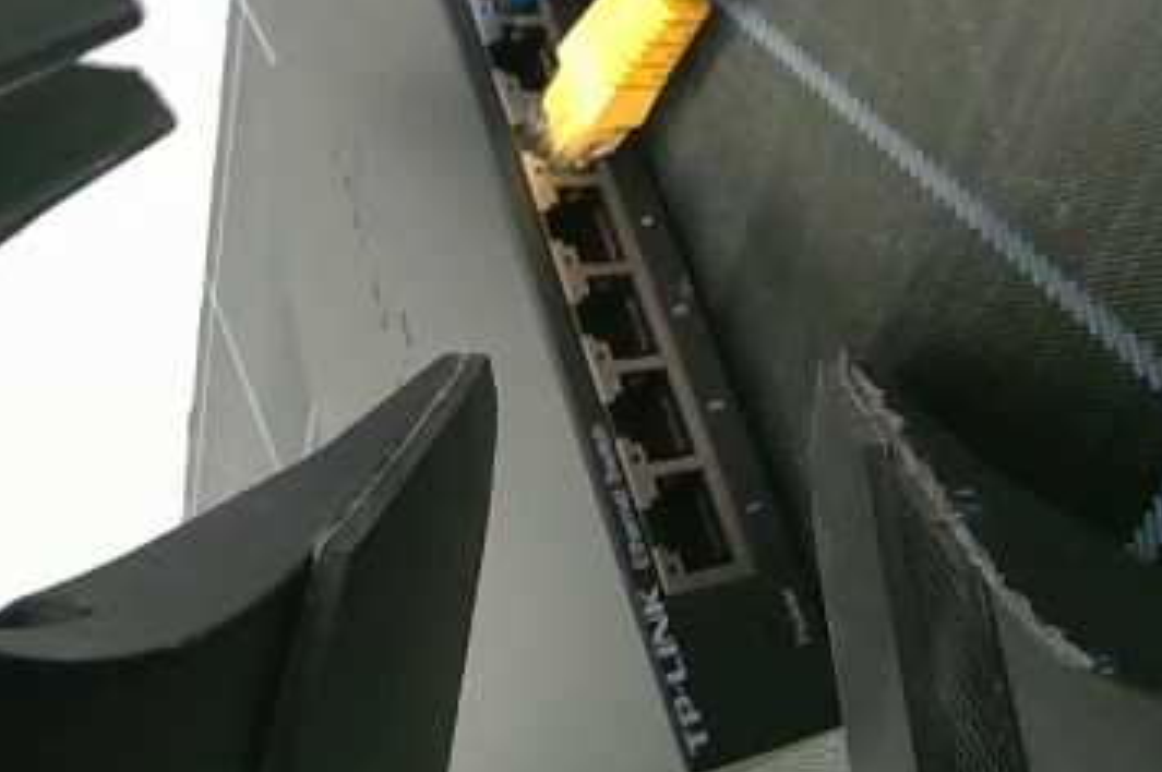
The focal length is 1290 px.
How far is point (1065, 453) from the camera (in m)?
0.126
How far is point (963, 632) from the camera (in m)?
0.088
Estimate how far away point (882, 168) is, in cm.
14.6
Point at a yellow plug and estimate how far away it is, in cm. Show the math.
Location: (620, 50)
Opposite edges: (570, 29), (654, 98)
Size in pixels = √((654 - 570)² + (98 - 29)²) = 109 px
True size ≈ 1.5 cm
Distance = focal length · true size / size in pixels = 1290 · 1.5 / 109 = 17.8 cm
